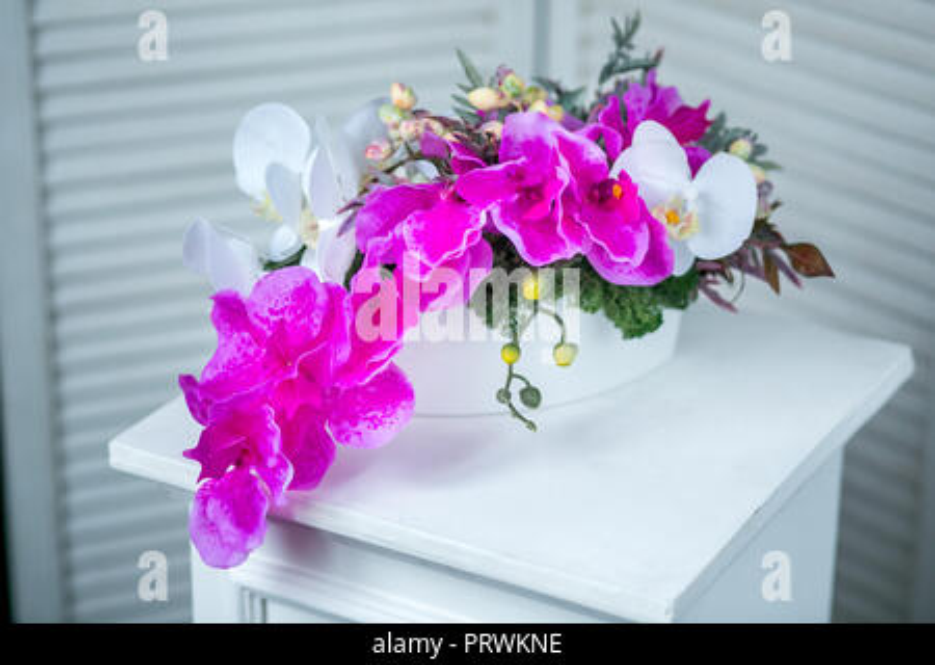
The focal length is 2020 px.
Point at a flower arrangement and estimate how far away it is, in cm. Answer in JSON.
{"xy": [441, 254], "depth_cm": 118.5}
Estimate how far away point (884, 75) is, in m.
1.682
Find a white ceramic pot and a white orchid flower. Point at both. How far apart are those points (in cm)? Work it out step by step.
White ceramic pot: pixel (487, 370), depth ≈ 129.2 cm
White orchid flower: pixel (306, 179), depth ≈ 123.6 cm
Offset across the image ≈ 16.2 cm
Depth offset = 129.2 − 123.6 = 5.6 cm
Total distance = √(offset across the image² + depth offset²) = √(16.2² + 5.6²) = 17.1 cm
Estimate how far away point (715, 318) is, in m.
1.492
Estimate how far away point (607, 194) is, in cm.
122.0
